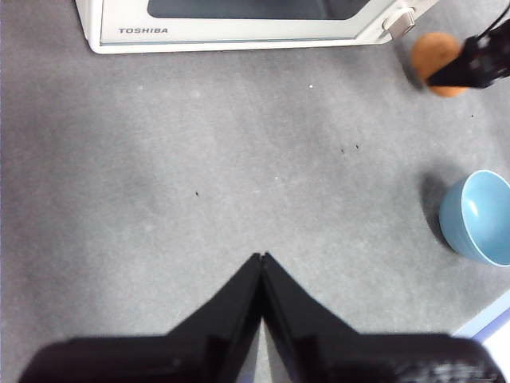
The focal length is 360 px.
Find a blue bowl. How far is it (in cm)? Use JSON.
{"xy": [475, 207], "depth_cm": 49.7}
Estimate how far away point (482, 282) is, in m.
0.487
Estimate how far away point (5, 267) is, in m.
0.274
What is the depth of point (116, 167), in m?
0.326
